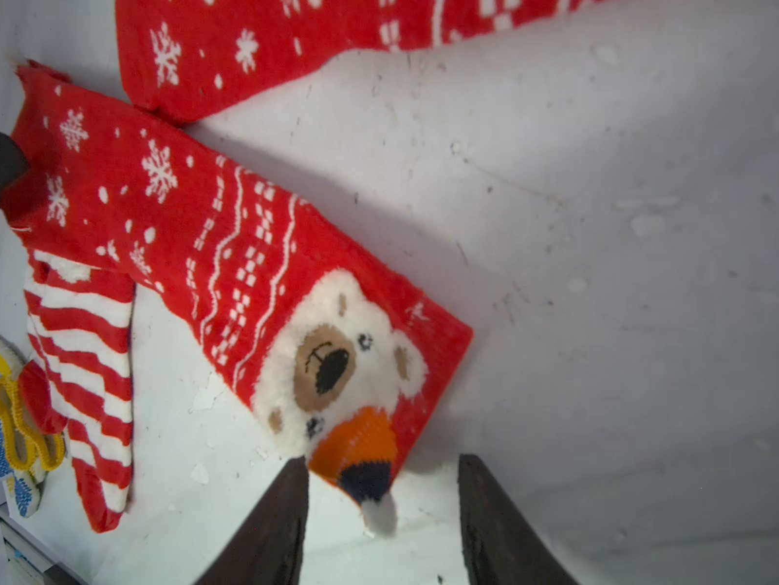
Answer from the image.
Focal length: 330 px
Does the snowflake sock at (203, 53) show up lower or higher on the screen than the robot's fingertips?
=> higher
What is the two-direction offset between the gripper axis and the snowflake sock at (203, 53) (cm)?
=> 6.9 cm left; 10.6 cm up
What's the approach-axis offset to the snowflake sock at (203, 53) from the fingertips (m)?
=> roughly 0.087 m
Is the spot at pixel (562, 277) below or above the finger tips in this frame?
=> above
